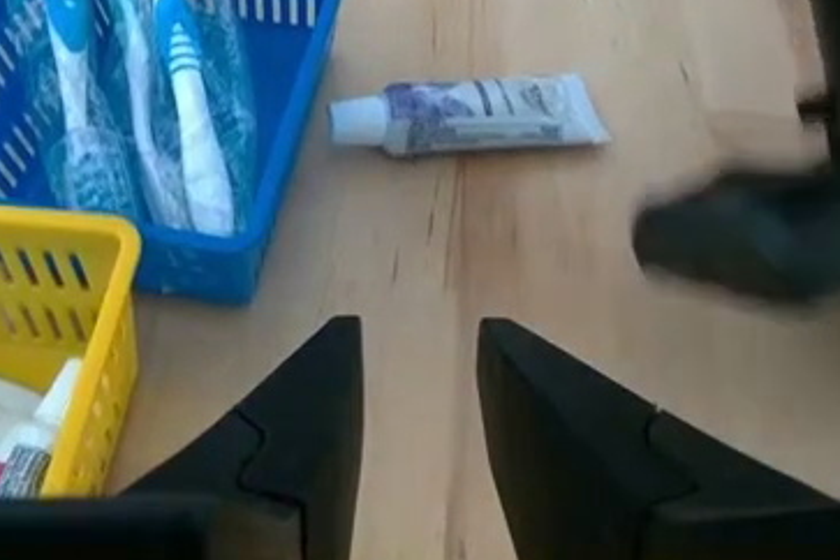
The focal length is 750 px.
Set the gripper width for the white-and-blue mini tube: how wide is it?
2.5 cm.

